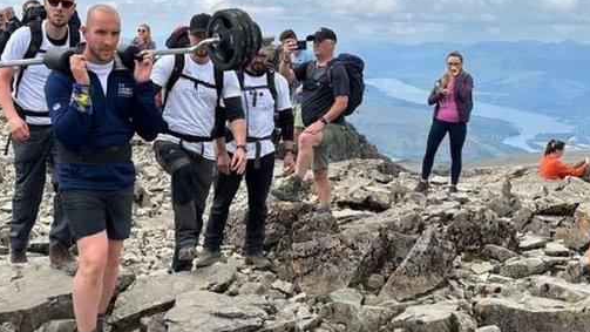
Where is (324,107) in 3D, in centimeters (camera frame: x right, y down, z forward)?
(44, -92, 1134)

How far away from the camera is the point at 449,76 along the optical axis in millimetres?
13791

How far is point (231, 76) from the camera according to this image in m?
8.31

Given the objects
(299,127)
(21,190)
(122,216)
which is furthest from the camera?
(299,127)

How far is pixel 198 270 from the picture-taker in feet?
28.9

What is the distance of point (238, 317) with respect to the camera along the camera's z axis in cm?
752

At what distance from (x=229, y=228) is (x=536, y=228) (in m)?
4.82

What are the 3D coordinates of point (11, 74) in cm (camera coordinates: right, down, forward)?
(-320, -103, 775)

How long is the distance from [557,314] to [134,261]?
17.7 ft

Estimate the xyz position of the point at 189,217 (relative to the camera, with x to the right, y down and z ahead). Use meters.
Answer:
(-1.27, 0.62, 8.51)

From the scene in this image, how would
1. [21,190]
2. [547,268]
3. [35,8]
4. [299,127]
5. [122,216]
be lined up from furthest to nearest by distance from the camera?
[35,8] → [299,127] → [547,268] → [21,190] → [122,216]

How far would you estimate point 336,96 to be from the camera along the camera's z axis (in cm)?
1101

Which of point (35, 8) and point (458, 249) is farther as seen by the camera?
point (35, 8)

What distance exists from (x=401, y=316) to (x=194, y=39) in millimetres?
3841

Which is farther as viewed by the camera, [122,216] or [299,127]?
[299,127]

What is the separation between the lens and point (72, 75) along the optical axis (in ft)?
18.4

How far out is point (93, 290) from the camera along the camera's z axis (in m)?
5.68

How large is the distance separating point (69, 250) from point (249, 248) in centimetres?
239

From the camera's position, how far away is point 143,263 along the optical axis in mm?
9856

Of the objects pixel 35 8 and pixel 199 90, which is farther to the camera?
pixel 35 8

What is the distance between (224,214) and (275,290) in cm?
114

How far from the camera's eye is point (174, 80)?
8.10 meters

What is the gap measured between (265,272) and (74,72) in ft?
15.0
